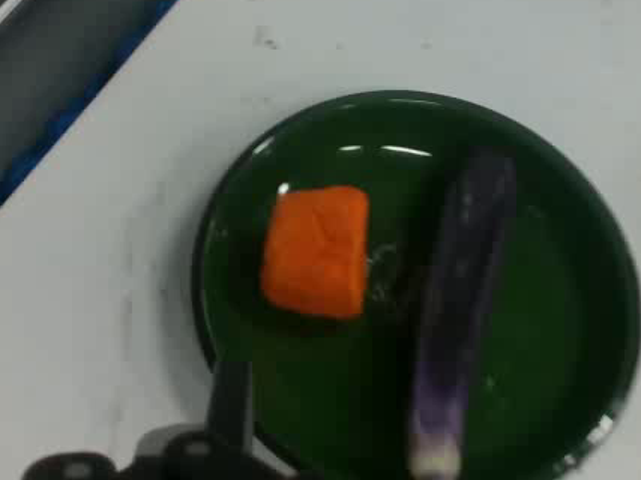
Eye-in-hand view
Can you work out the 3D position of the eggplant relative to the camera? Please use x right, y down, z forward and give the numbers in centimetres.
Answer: (7.7, 3.8, 43.9)
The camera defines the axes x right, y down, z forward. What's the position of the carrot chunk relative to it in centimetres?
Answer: (0.8, 1.6, 43.0)
